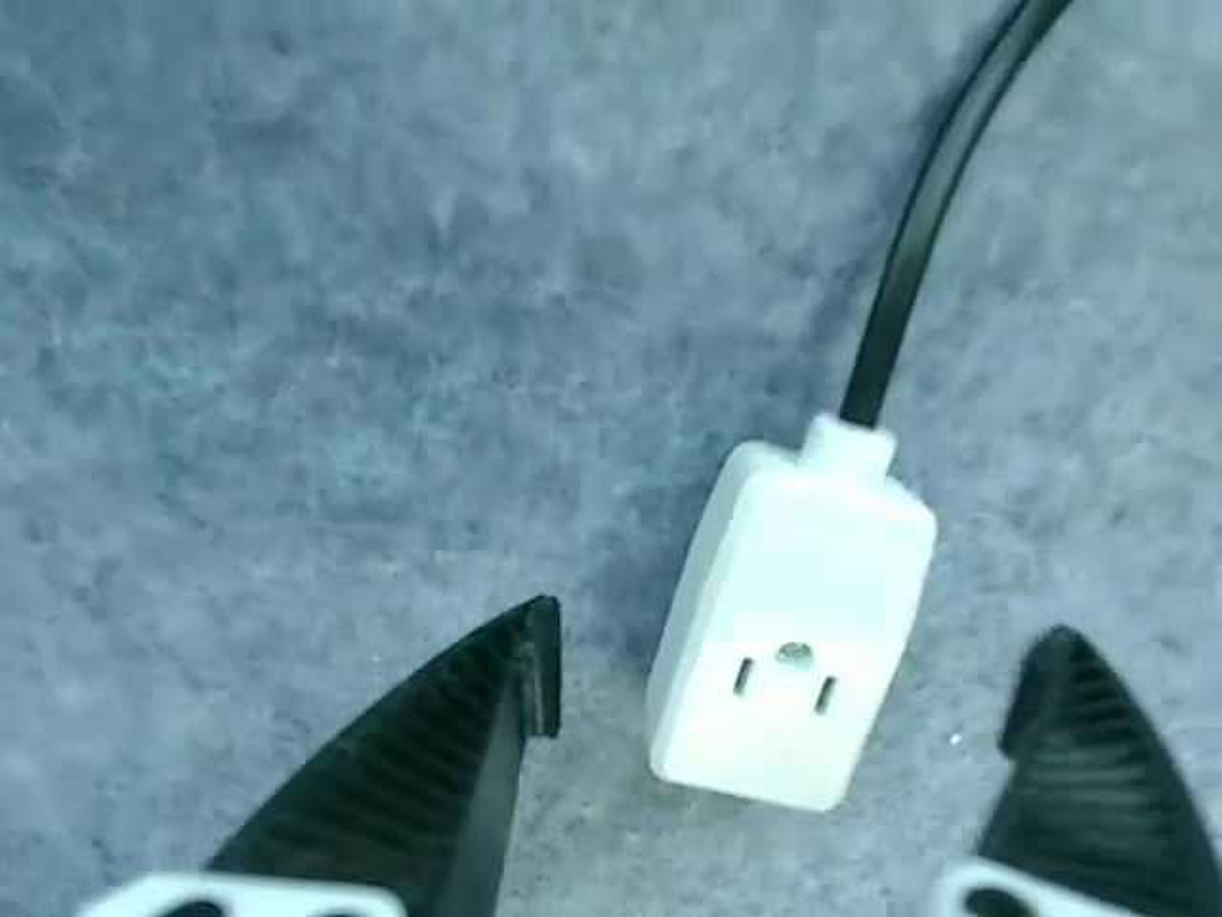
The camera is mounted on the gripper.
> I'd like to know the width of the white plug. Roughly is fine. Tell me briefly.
3 cm, roughly.
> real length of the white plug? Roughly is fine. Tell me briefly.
Maybe 6 cm.
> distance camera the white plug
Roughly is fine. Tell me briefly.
Around 12 cm.
